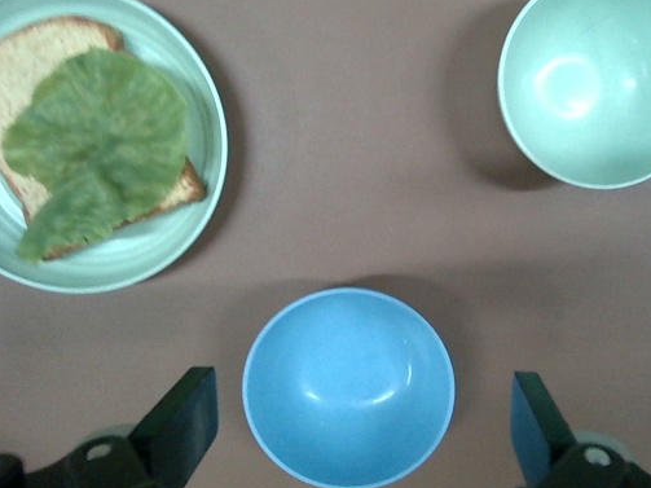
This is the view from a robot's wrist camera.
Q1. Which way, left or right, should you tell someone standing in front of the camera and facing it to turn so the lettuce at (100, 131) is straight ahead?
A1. Right

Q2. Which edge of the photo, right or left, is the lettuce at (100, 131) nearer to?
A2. Left

